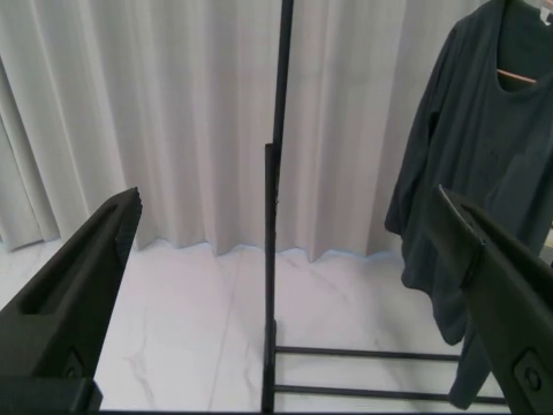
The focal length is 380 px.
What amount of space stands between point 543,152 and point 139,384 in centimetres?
117.2

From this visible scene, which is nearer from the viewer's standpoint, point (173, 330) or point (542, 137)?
point (542, 137)

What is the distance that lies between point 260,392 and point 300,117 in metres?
0.960

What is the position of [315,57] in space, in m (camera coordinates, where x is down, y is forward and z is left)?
(-0.525, 1.310, -0.133)

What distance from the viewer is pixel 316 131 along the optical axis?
4.713 ft

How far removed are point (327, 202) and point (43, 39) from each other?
1204 millimetres

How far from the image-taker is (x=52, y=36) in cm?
120.7

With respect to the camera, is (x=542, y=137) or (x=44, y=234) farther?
(x=44, y=234)

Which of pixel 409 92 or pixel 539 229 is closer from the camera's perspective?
pixel 539 229

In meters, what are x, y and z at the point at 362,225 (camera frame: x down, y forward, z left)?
(0.077, 1.630, -0.366)

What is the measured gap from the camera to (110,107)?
1337mm

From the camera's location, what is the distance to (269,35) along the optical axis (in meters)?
1.272

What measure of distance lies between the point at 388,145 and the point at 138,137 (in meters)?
0.980

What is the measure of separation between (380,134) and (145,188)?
3.199 feet

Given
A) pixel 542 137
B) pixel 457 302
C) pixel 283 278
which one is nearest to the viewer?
pixel 542 137

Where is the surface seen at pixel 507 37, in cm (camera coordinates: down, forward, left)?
(-30.8, 69.5, -41.7)

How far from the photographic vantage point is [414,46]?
4.164 feet

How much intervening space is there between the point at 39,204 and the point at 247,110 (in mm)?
1011

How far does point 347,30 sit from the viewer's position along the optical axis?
1.264 m

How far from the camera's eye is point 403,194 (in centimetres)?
99.3

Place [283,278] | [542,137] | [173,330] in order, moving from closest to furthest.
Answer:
1. [542,137]
2. [173,330]
3. [283,278]

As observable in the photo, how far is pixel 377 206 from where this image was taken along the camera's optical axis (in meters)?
1.588

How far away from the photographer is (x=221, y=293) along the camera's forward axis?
1462 mm
